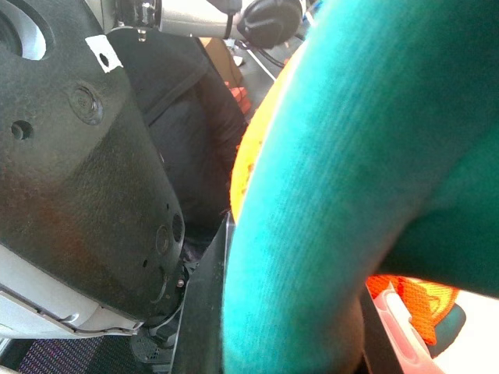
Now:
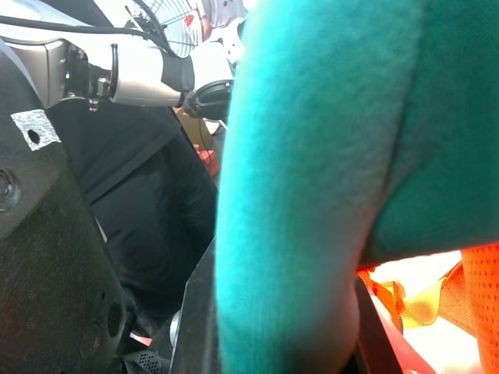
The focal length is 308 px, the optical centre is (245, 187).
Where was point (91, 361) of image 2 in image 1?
[164, 257]
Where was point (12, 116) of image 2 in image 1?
[86, 40]
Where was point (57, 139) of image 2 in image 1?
[120, 64]
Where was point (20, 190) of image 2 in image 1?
[102, 107]
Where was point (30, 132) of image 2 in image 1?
[100, 55]
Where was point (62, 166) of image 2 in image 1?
[127, 89]
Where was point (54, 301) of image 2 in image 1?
[134, 205]
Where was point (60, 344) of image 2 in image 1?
[142, 239]
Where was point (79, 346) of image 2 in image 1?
[154, 243]
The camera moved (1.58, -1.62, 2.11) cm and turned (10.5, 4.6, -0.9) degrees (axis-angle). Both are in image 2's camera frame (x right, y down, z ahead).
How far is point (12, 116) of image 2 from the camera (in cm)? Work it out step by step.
Same point in image 1: (86, 40)
Lens distortion: small
With the camera's turn undone = (86, 40) rotated by (-10.5, -4.6, 0.9) degrees = (67, 97)
Shift in x = 67 - 12 = 55 px
Pixels from centre = 67 - 245 = -178 px
Depth = (focal length × move right - pixels from centre × move ahead) / shift = (308 × 1.58 - (-178) × 2.11) / 55 = (486.64 - (-375.58)) / 55 = 862.22 / 55 = 15.7 cm
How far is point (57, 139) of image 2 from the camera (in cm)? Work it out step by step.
Same point in image 1: (120, 64)
Lens distortion: small
With the camera's turn undone = (120, 64) rotated by (-10.5, -4.6, 0.9) degrees = (100, 120)
Shift in x = 100 - 57 = 43 px
Pixels from centre = 100 - 245 = -145 px
Depth = (focal length × move right - pixels from centre × move ahead) / shift = (308 × 1.58 - (-145) × 2.11) / 43 = (486.64 - (-305.95)) / 43 = 792.59 / 43 = 18.4 cm
